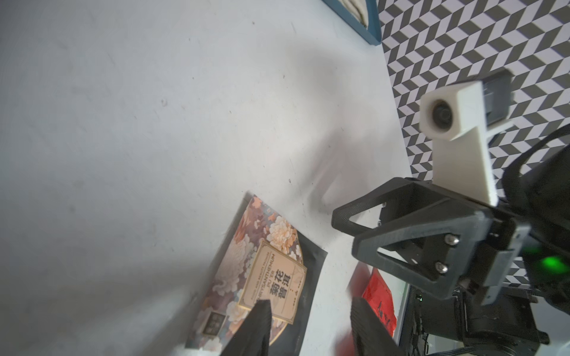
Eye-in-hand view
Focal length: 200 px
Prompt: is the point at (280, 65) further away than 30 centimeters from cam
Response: nope

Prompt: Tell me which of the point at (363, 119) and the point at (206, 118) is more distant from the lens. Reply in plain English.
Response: That would be the point at (363, 119).

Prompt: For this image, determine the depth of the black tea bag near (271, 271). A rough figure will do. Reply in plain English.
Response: Around 14 centimeters.

